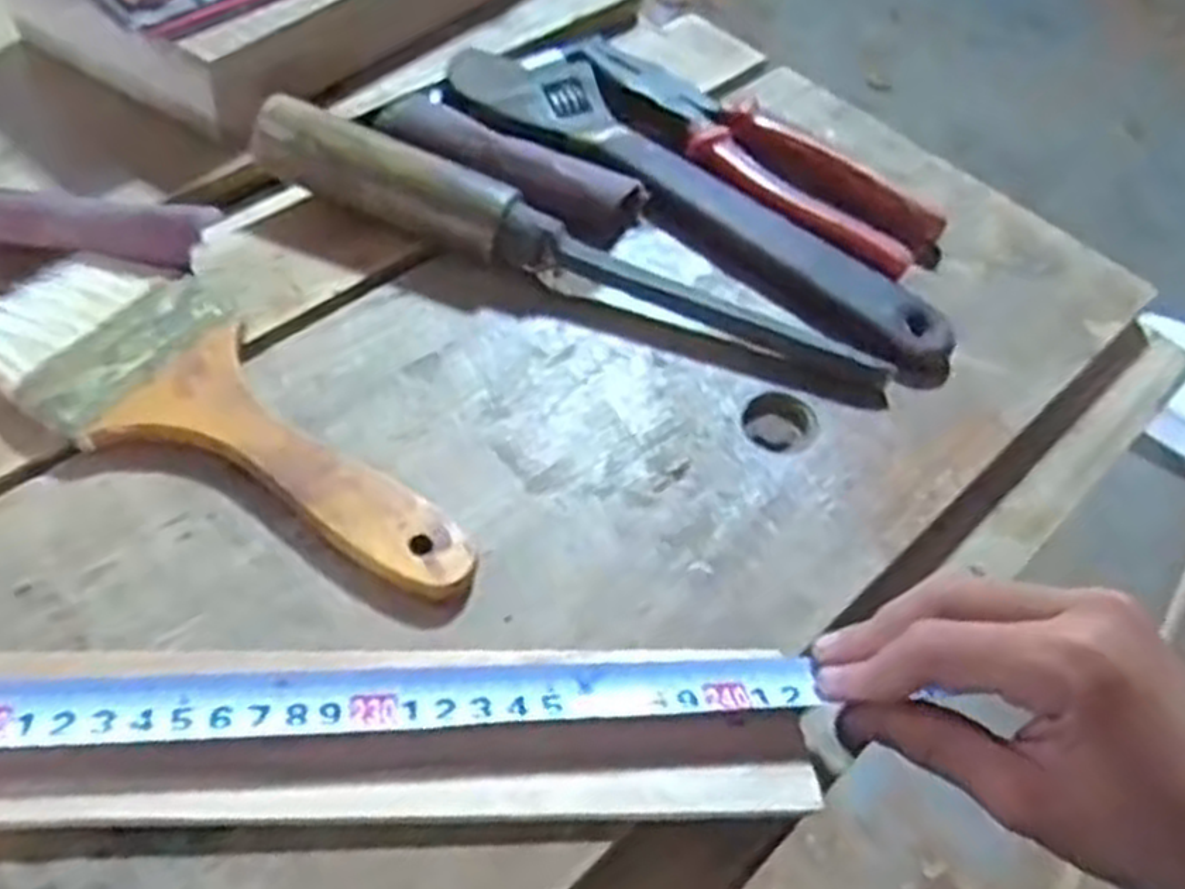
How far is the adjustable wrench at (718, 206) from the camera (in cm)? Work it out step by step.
Opposite edges: (466, 50), (954, 350)
True size parallel to the image plane ≈ 23.7 cm
Apparent size = sqrt((954 - 466)^2 + (350 - 50)^2) = 573 px
Focal length ≈ 1080 px
Distance from the camera = focal length * true size / apparent size = 1080 * 23.7 / 573 = 44.7 cm
